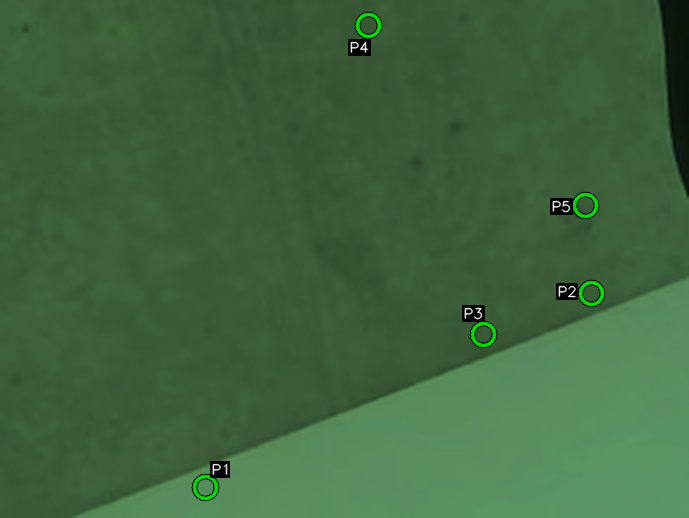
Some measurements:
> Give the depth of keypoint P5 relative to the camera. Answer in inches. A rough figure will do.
It's roughly 32 inches from the lens.
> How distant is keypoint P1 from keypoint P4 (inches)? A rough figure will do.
Straight line: 13 inches.
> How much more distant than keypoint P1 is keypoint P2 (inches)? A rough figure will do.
5 inches more distance.
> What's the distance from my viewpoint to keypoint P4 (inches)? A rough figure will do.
It's about 29 inches away.
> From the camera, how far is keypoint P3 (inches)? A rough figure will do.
Maybe 31 inches.
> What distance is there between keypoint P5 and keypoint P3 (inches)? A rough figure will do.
~5 inches
